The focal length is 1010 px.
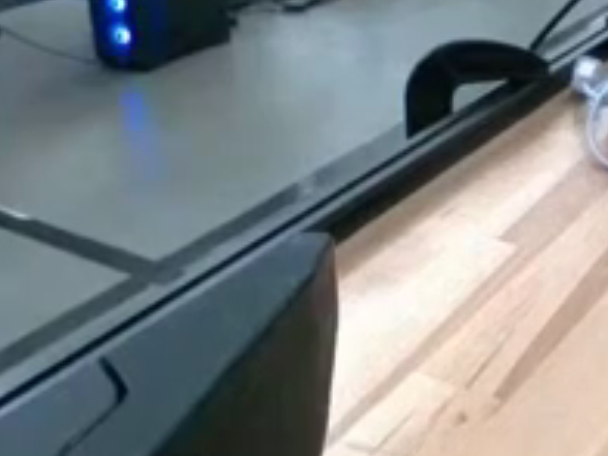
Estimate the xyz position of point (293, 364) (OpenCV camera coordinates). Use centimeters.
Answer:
(-0.1, 1.2, 9.0)

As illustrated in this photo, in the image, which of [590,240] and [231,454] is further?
[590,240]

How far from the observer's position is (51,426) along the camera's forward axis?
70mm

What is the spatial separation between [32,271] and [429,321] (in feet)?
5.945

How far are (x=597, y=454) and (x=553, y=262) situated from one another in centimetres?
14.3

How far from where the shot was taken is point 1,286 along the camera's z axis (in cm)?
213.0

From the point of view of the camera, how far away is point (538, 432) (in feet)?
1.244

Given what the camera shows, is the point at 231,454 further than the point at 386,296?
No

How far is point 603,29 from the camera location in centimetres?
74.6

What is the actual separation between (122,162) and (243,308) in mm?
2613

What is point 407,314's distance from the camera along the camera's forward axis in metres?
0.466

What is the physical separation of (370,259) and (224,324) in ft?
1.424

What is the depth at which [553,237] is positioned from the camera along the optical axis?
0.514m

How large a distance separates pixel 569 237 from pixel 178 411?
46.4cm

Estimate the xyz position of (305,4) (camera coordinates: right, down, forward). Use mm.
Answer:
(13, -859, 3860)

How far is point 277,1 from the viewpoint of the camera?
3.921 metres

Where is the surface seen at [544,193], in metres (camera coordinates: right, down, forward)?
(0.137, -0.019, 0.561)

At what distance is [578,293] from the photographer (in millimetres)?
464

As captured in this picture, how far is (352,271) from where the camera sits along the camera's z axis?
1.671 ft

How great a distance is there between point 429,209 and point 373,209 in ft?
0.103
